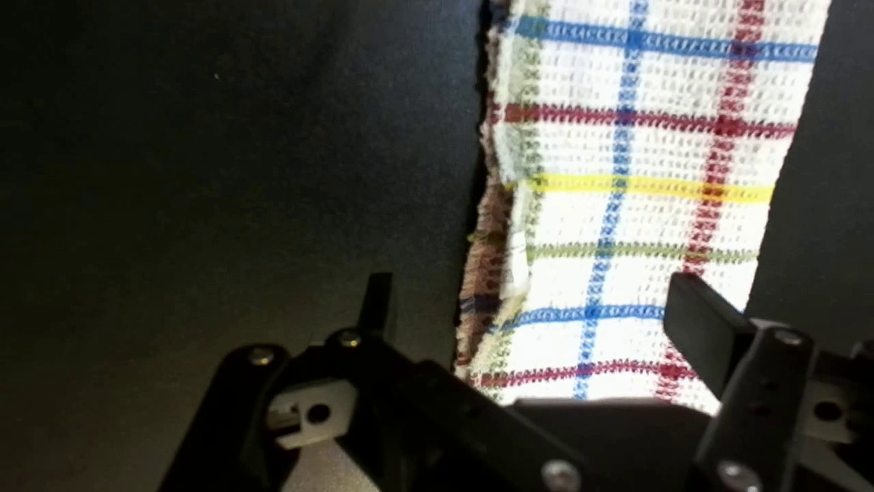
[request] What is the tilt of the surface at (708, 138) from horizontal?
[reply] 21 degrees
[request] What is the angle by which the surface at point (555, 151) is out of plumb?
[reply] 79 degrees
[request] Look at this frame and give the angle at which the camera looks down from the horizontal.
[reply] 68 degrees
